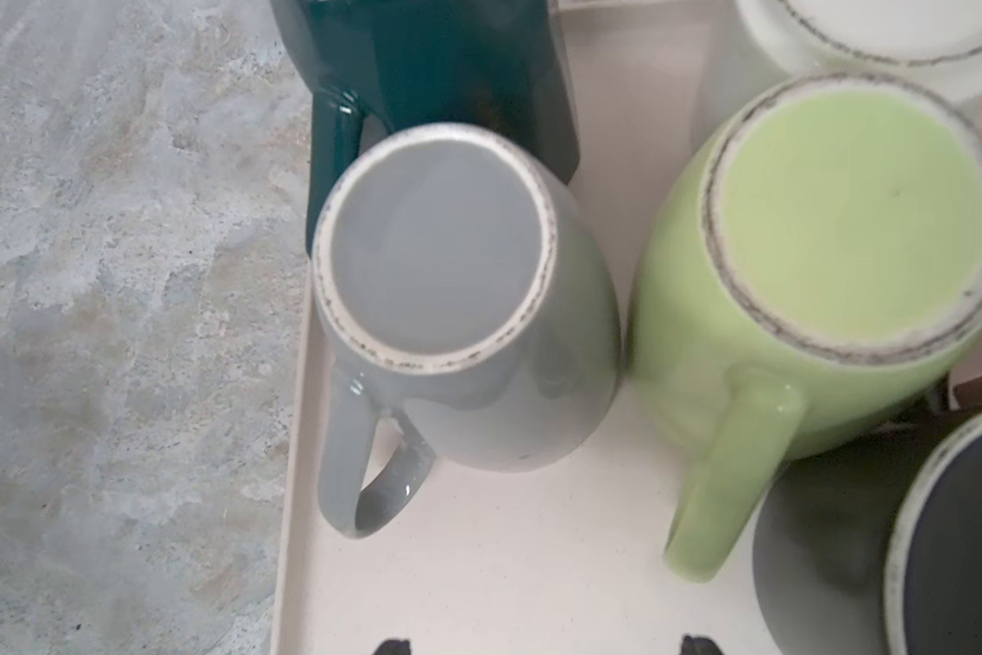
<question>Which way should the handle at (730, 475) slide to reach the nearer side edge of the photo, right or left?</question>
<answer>Right.</answer>
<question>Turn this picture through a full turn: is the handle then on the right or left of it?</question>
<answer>Right.</answer>
